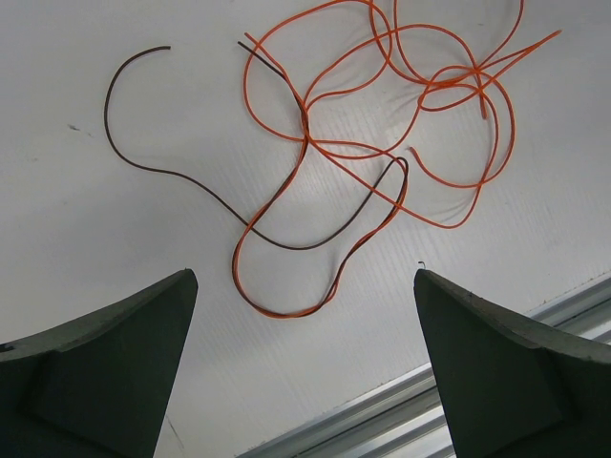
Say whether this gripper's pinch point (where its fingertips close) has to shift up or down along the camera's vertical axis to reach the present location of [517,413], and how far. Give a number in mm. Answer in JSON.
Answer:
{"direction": "down", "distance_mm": 20}

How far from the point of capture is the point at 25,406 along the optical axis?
0.061 meters

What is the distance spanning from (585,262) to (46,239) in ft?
1.360

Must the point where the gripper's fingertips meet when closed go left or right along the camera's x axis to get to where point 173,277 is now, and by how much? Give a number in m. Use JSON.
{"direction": "left", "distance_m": 0.046}

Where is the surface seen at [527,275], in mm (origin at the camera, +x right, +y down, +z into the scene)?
(179, 33, 303)

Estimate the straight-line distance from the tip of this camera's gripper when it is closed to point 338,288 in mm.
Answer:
139

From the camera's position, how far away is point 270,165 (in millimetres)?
264

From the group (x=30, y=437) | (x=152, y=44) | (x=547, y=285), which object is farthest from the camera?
(x=547, y=285)

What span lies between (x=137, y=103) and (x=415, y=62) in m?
0.194

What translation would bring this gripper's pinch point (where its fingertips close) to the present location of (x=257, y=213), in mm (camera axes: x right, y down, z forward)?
(-34, -33, 118)

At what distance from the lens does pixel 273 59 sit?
0.832 feet

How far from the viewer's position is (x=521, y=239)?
29.7 centimetres

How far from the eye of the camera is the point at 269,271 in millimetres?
276

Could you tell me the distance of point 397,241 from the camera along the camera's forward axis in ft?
0.934

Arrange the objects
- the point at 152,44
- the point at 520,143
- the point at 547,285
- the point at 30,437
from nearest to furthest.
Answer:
the point at 30,437, the point at 152,44, the point at 520,143, the point at 547,285

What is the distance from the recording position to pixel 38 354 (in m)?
0.068

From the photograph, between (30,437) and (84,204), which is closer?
(30,437)

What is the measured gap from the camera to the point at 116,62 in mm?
243

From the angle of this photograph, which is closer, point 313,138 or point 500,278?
point 313,138

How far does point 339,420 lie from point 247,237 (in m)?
0.168

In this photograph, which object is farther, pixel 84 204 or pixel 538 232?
pixel 538 232

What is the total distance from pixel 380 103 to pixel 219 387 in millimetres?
243

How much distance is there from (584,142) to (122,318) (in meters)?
0.343

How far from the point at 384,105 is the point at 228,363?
0.729ft

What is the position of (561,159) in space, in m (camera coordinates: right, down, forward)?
(0.200, -0.059, 0.291)

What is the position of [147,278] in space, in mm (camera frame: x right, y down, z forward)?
(-114, 31, 265)

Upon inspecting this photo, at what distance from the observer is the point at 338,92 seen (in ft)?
0.843
